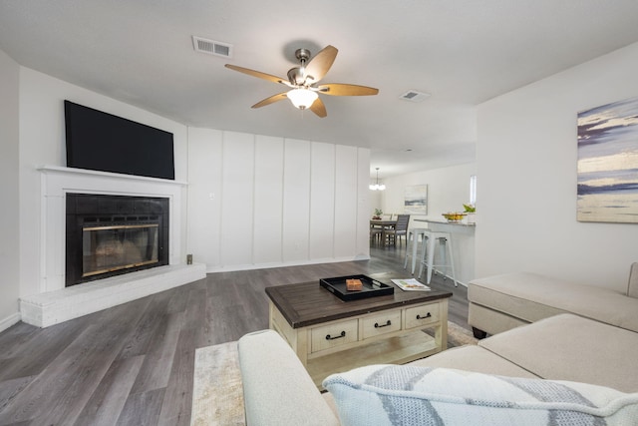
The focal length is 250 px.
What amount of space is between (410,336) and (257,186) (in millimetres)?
3472

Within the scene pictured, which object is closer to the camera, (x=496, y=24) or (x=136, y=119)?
(x=496, y=24)

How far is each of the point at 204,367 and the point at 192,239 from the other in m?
2.84

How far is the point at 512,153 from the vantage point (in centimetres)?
280

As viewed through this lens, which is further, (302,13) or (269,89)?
(269,89)

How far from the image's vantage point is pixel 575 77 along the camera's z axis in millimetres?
2324

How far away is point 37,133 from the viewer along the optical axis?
8.31 feet

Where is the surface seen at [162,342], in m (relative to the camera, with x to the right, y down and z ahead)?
(-1.27, 1.05, 2.06)

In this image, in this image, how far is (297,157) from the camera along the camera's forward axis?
4918 millimetres

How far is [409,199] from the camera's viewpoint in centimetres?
936

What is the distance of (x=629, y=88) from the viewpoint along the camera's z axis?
204 centimetres

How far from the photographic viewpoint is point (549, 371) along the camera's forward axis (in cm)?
102

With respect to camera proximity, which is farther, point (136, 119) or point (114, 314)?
point (136, 119)

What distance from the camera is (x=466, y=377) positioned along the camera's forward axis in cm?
44

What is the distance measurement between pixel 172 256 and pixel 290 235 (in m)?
1.97

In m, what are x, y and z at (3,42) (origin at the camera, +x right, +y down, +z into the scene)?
(-2.60, -1.40, 2.09)

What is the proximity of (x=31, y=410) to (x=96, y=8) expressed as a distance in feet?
8.18

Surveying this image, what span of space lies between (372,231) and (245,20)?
684 centimetres

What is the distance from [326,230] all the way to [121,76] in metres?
3.82

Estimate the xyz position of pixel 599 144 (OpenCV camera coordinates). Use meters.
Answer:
(2.38, -0.58, 2.16)

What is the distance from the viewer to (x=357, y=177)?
18.0 ft

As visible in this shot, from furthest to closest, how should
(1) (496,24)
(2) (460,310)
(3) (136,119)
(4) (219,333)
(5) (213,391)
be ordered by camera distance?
(3) (136,119), (2) (460,310), (4) (219,333), (1) (496,24), (5) (213,391)

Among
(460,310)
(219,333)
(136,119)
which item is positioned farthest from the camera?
(136,119)
